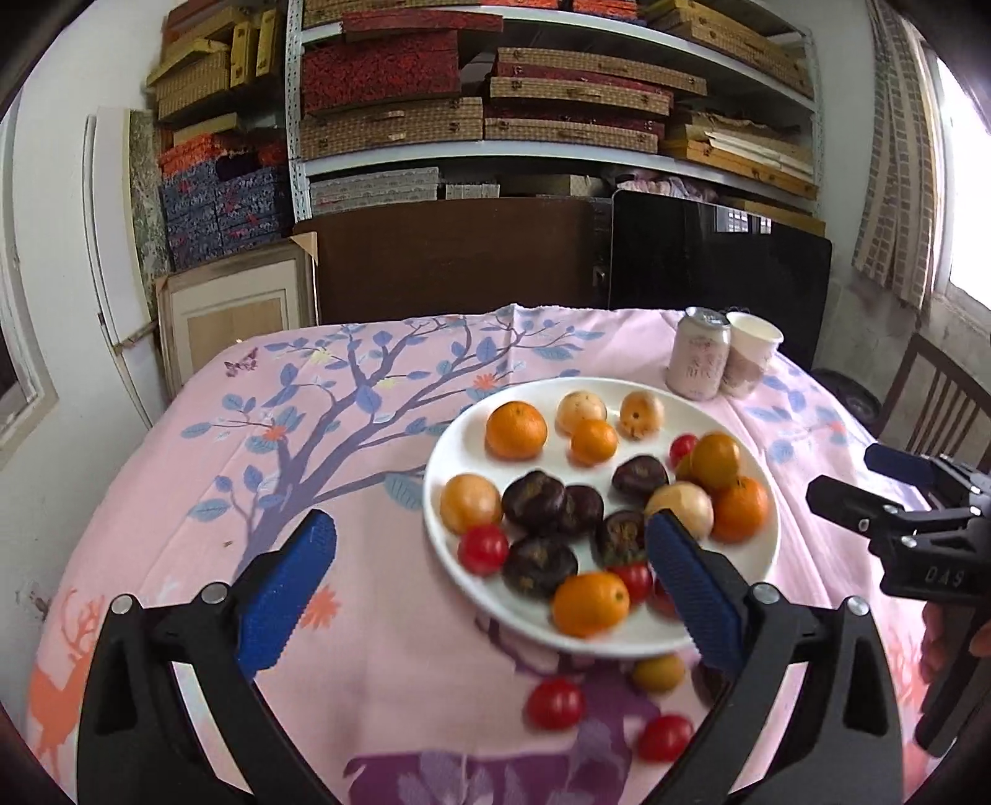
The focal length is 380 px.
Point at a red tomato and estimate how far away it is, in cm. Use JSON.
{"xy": [482, 548], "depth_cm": 19.8}
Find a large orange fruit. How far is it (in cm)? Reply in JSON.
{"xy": [716, 462], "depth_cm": 21.1}
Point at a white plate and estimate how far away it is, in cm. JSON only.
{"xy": [759, 561], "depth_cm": 18.4}
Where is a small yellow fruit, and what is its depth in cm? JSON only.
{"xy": [658, 672], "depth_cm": 14.4}
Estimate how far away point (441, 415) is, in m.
0.369
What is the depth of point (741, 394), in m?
0.375
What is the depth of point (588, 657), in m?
0.170
